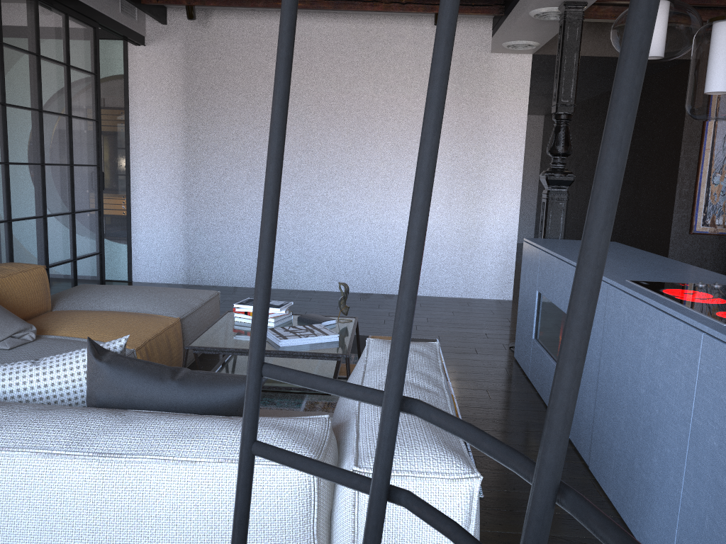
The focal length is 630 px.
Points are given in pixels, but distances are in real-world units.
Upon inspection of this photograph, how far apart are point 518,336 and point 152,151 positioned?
416 cm

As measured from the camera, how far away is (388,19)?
19.8ft

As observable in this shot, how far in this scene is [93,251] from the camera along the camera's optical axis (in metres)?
5.37

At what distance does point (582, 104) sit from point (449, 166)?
168 inches

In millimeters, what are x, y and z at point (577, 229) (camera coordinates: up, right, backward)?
(689, 3193, -9360)

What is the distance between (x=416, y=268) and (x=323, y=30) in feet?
20.3

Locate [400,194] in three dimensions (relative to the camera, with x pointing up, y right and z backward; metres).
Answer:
(0.82, 0.37, -6.31)

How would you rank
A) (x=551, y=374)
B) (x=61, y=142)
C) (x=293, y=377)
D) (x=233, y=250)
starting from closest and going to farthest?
(x=293, y=377) → (x=551, y=374) → (x=61, y=142) → (x=233, y=250)

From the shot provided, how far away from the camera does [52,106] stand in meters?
4.60

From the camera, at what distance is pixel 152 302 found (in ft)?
12.7

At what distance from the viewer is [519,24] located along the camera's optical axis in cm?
489

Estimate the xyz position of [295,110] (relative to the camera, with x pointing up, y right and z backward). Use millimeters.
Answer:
(1638, -671, -6226)

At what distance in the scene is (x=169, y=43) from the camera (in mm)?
6176

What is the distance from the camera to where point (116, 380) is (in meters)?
1.56

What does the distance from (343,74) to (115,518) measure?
17.9 feet

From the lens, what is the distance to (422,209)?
38 cm

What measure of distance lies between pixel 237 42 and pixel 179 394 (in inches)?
209

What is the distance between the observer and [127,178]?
6418 millimetres

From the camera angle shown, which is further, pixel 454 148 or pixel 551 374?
pixel 454 148

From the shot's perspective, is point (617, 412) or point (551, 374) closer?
point (617, 412)

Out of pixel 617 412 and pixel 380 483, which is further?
pixel 617 412

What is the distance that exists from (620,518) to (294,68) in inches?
200

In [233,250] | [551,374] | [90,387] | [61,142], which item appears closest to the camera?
[90,387]
